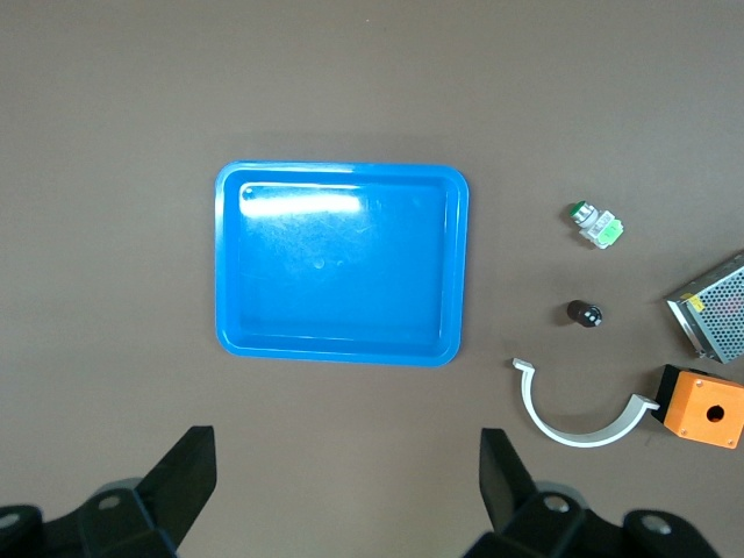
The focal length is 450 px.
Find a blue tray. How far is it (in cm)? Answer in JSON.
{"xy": [340, 256], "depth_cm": 61.9}
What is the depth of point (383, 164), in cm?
57.6
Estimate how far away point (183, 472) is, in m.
0.13
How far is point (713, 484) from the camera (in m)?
0.62
